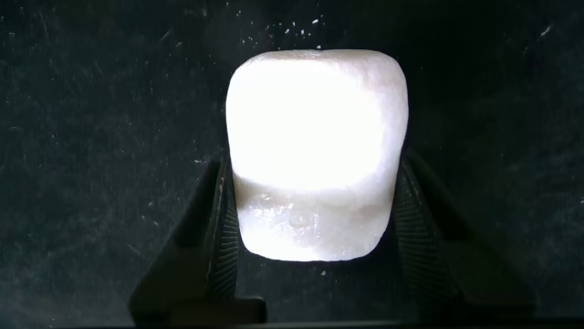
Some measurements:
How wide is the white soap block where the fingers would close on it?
about 60 mm
